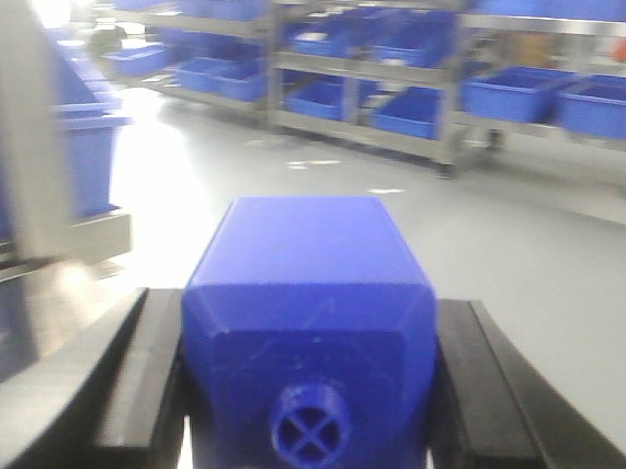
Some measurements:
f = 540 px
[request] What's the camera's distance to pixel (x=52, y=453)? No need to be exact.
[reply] 7 cm.
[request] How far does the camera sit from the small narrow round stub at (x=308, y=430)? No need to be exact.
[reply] 9 cm.
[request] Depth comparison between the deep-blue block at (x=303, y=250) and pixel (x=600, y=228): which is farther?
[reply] Pixel (x=600, y=228).
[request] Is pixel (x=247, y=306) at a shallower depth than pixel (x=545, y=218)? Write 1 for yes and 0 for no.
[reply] 1
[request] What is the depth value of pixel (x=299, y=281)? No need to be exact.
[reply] 9 cm.
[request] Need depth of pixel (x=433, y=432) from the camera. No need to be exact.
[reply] 9 cm.
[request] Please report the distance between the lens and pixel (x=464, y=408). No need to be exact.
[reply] 8 cm.
